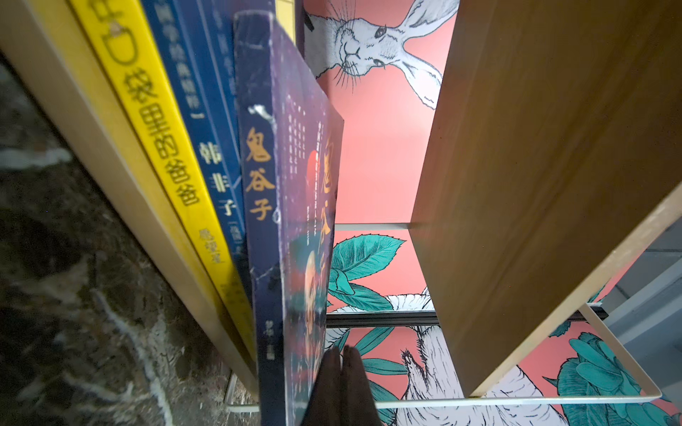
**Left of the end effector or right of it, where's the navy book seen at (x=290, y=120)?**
left

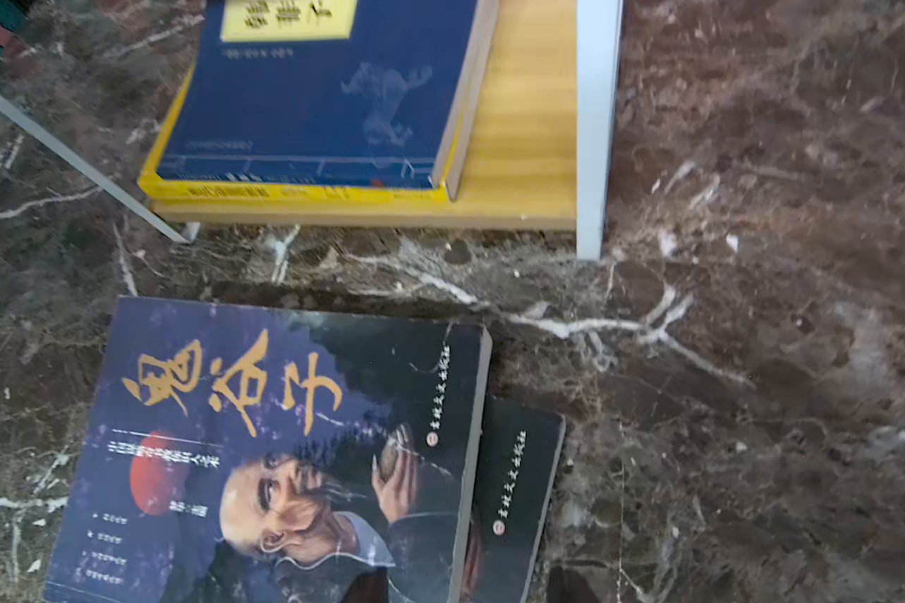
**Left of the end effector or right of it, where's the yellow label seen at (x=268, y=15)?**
left

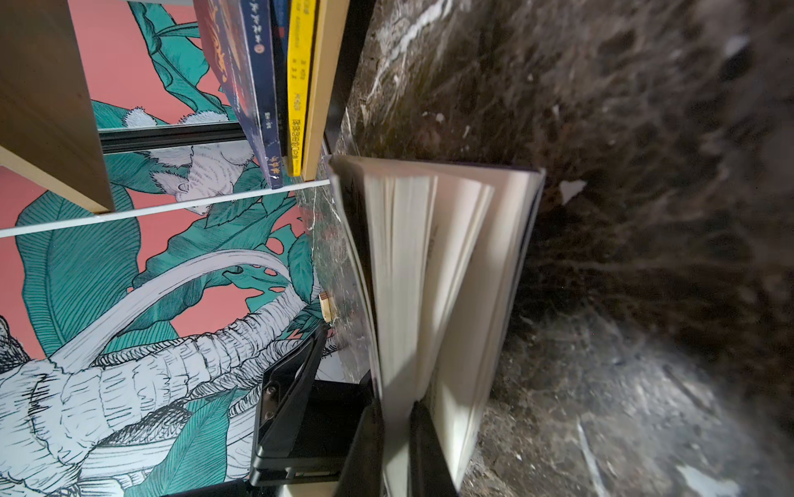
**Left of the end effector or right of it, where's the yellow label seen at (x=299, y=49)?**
left

